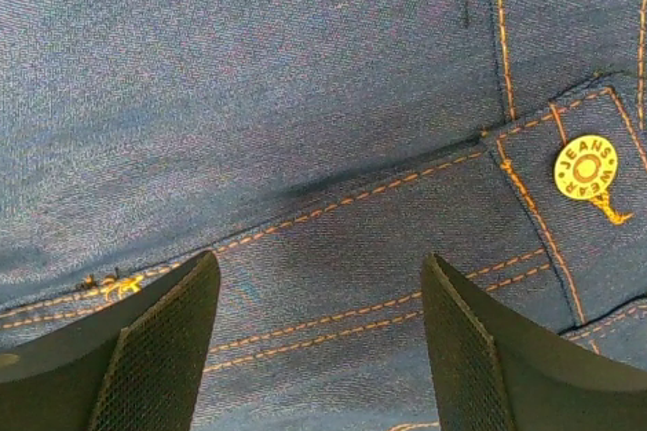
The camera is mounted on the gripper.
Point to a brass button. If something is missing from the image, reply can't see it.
column 585, row 165
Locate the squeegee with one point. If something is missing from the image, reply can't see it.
can't see it
